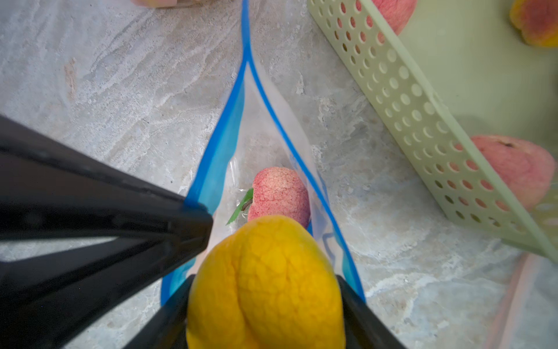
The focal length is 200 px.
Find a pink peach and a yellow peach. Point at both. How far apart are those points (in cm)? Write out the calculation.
Pink peach: at (281, 193), depth: about 16.5 cm
Yellow peach: at (265, 281), depth: about 6.5 cm
Offset in the image plane: about 2.2 cm
Depth offset = 16.5 - 6.5 = 10.0 cm
Distance = sqrt(offset in the image plane^2 + depth offset^2) = sqrt(2.2^2 + 10.0^2) = 10.2 cm
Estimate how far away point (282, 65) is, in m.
0.233
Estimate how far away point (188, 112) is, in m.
0.243
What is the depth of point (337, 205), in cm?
21.4
